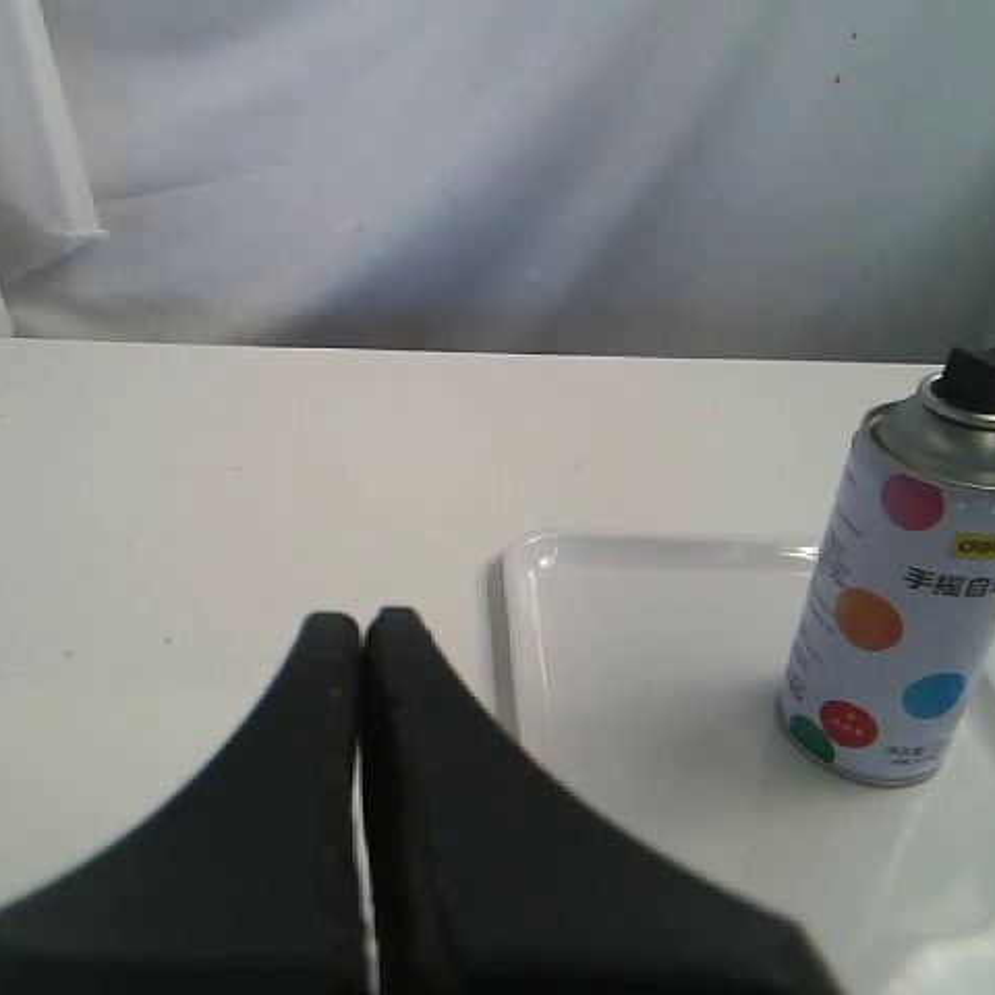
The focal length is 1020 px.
Along the gripper's pointing direction, how far is the fingertip plane from the tray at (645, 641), in cm? Answer in a sentence.
Answer: It's 29 cm.
Determine the left-right offset of the tray from the fingertips. Answer in cm. Tell me briefly.
Answer: Just about 13 cm to the right.
